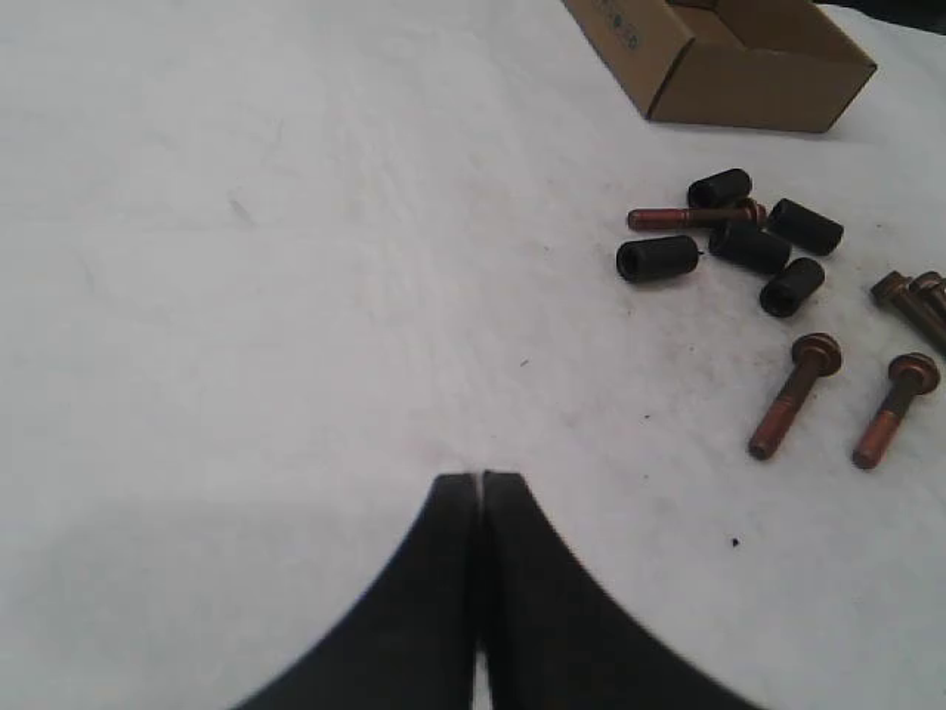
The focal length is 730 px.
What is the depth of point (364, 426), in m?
0.23
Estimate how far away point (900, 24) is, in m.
0.68
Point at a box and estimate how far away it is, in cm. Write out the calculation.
Pixel: (725, 62)
Edges: (608, 65), (875, 65)
Span in the image = 875 − 608 = 267 px
True span ≈ 15.8 cm
Distance = focal length × true span ÷ span in the image = 730 × 15.8 ÷ 267 = 43.2 cm
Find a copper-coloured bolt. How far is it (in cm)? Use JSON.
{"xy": [642, 221], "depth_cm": 33.6}
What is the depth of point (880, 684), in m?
0.23
